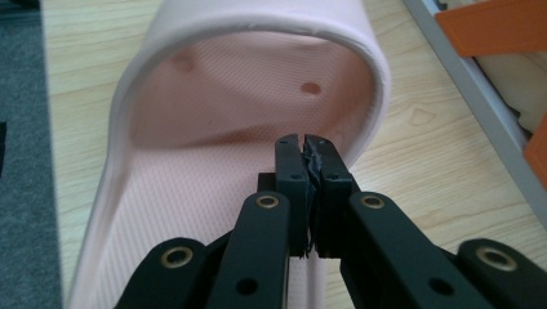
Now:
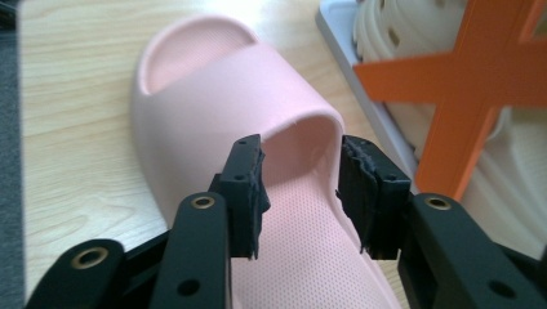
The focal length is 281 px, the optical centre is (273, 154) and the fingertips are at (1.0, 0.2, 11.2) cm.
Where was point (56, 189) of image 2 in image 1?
[90, 159]
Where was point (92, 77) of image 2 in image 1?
[127, 27]
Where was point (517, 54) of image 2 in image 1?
out of view
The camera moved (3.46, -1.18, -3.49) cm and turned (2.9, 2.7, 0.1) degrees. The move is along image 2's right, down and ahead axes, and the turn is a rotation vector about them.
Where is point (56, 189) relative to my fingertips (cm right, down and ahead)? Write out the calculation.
In image 1: (90, 159)
Lens distortion: small, but there's too little parallax to triangulate reliably
Depth by eye ≈ 16.3 cm
Right of the camera ≈ -12.8 cm
Down from the camera ≈ 2.1 cm
From the fingertips = (right, down, depth) - fingertips = (-12.8, 2.1, 16.3) - (1.0, 0.2, 11.2) = (-13.8, 1.9, 5.1) cm
Between the fingers? no
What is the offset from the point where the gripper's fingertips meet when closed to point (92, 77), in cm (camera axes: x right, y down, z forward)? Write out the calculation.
In image 1: (127, 27)
Lens distortion: small
With the camera's turn undone = (127, 27) rotated by (-2.9, -2.7, -0.1) degrees = (113, 41)
Disparity in y = 41 - 77 = -36 px
Pixels from centre = 41 - 154 = -113 px
Depth = (focal length * move down - pixels from centre * move ahead) / disparity = (281 * (-1.18) - (-113) * (-3.49)) / (-36) = (-331.58 - 394.37) / (-36) = -725.95 / (-36) = 20.2 cm
Right of the camera ≈ -13.2 cm
Down from the camera ≈ -5.6 cm
From the fingertips = (right, down, depth) - fingertips = (-13.2, -5.6, 20.2) - (1.0, 0.2, 11.2) = (-14.2, -5.8, 9.0) cm
Between the fingers? no
